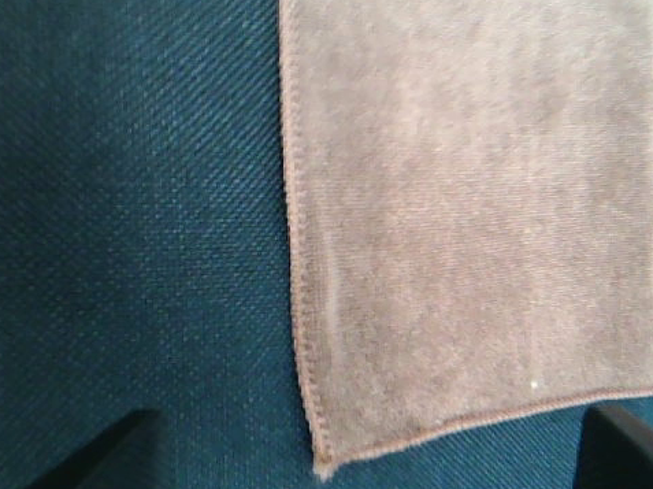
| alignment offset from the gripper axis to the towel at pixel (514, 202) (cm) | 4.9 right and 1.6 up |
